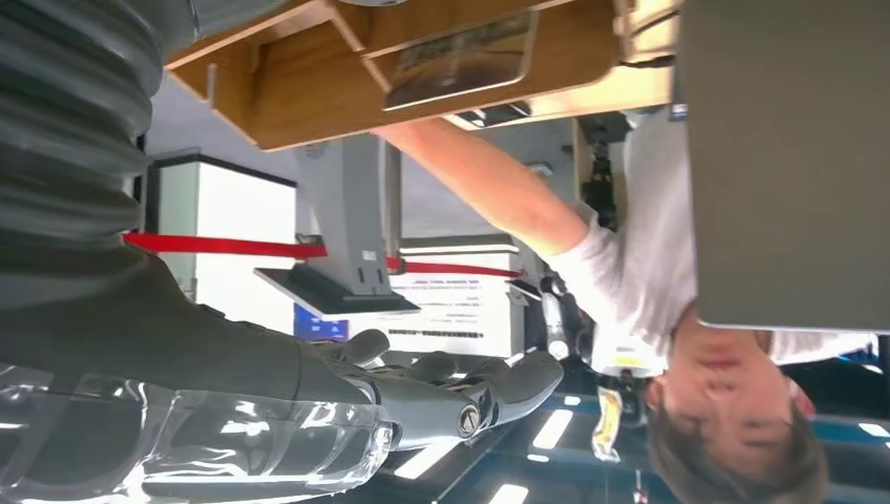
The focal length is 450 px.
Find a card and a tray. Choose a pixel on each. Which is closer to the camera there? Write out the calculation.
Card: pixel (457, 58), depth ~ 15.9 cm
Tray: pixel (316, 95), depth ~ 23.1 cm
Comparison: 15.9 < 23.1
Closer to the camera: card
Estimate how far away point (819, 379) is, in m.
4.568
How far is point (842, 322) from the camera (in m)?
0.212
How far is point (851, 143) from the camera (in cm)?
24.2
